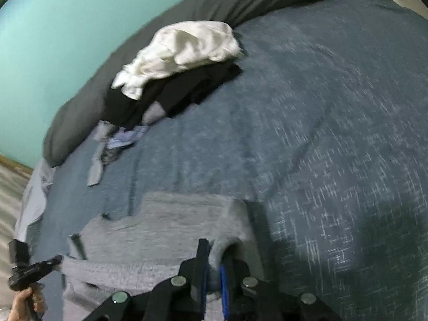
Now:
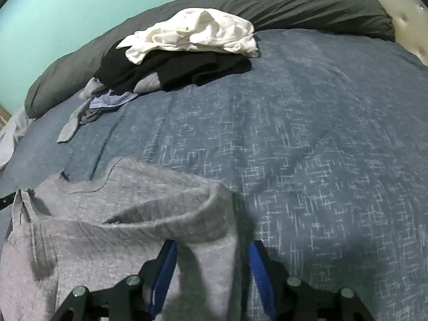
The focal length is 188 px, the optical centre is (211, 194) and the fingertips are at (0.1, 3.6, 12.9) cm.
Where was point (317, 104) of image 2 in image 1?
[309, 92]
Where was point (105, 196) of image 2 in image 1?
[147, 227]
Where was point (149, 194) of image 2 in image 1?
[183, 218]
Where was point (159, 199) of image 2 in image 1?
[192, 221]
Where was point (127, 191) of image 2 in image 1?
[164, 219]
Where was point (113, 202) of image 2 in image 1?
[155, 231]
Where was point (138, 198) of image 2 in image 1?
[174, 224]
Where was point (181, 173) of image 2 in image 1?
[204, 195]
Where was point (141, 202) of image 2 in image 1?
[177, 226]
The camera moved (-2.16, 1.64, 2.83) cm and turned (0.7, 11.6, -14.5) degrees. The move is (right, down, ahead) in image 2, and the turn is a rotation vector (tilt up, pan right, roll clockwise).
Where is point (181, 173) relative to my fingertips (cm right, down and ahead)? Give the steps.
Same point in image 1: (204, 195)
Lens distortion: small
Corrected for the turn = (204, 195) rotated by (-0.7, -11.6, 14.5) degrees = (165, 191)
Shift in y = 191 - 173 = 18 px
Pixels from centre = 191 - 194 = -3 px
Depth = (focal length * move down - pixels from centre * move ahead) / shift = (188 * 1.64 - (-3) * 2.83) / 18 = (308.32 - (-8.49)) / 18 = 316.81 / 18 = 17.6 cm
Right of the camera = (x - centre x) * depth / focal length = (181 - 211) * 17.6 / 188 = -2.8 cm
Down from the camera = (y - centre y) * depth / focal length = (173 - 194) * 17.6 / 188 = -2.0 cm
From the fingertips = (right, down, depth) - fingertips = (-2.8, -2.0, 17.6) - (0.1, 3.6, 12.9) = (-2.9, -5.6, 4.7) cm
Between the fingers? no
